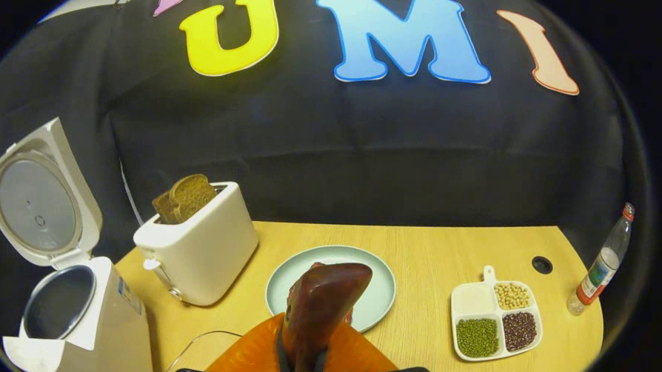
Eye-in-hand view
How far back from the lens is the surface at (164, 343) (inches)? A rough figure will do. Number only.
9
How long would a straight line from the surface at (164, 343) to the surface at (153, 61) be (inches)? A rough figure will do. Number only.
32
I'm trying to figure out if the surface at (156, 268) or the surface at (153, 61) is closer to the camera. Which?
surface at (156, 268)
